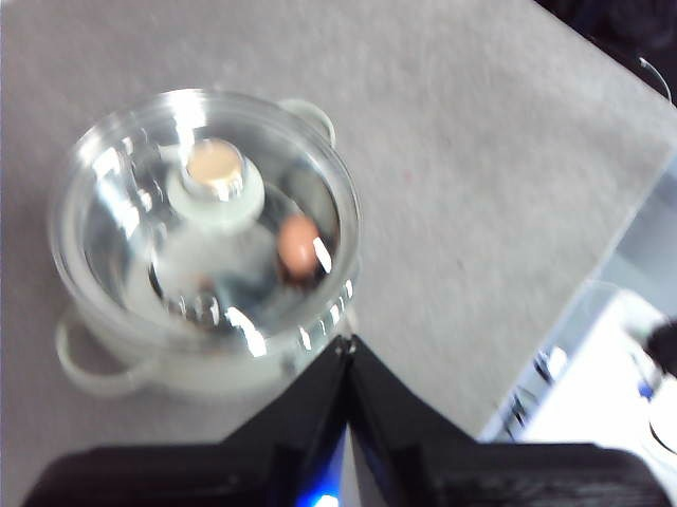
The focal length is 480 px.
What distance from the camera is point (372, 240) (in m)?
0.57

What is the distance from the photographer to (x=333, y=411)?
0.10 metres

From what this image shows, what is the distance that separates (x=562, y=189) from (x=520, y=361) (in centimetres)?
26.3

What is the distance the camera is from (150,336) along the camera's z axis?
13.43 inches

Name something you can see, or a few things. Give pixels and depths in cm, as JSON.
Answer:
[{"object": "egg", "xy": [298, 245], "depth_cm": 45.8}, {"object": "pale green knob", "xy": [214, 169], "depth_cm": 34.4}]

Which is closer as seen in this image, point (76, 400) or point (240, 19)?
point (76, 400)

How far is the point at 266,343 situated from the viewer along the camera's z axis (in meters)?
0.35

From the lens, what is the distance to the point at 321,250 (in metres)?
0.47

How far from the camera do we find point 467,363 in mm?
519

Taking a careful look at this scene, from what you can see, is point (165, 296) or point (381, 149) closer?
point (165, 296)

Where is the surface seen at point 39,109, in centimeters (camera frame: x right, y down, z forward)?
(-35.9, -17.0, 56.5)

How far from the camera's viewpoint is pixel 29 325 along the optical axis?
1.493ft

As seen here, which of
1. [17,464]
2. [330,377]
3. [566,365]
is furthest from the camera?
[566,365]

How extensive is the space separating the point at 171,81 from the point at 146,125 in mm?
238

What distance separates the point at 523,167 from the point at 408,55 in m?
0.24

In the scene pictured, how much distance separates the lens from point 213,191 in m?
0.34

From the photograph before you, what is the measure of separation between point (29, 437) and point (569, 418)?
1.699ft

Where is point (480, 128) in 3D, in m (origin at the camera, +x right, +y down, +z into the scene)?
(0.190, -0.179, 0.683)
